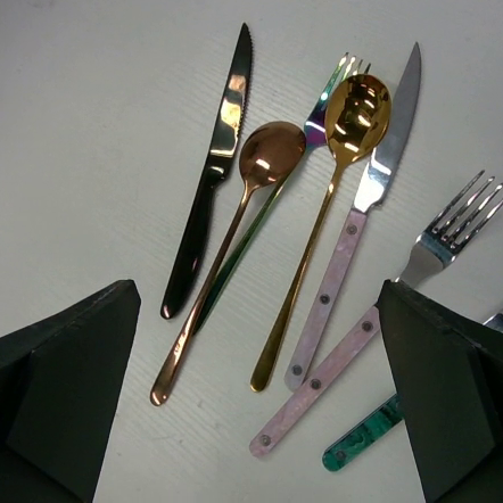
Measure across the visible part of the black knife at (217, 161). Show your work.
Real span: about 19.8 cm
Endpoints: (173, 315), (251, 44)
Apparent span = sqrt((251 - 173)^2 + (315 - 44)^2) = 282 px
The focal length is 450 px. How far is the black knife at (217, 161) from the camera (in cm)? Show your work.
Distance = focal length * real span / apparent span = 450 * 19.8 / 282 = 31.6 cm
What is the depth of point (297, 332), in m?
0.281
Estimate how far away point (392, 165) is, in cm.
28.2
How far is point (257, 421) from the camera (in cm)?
27.6
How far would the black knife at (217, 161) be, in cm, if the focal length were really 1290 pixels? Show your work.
Distance = focal length * real span / apparent span = 1290 * 19.8 / 282 = 90.6 cm
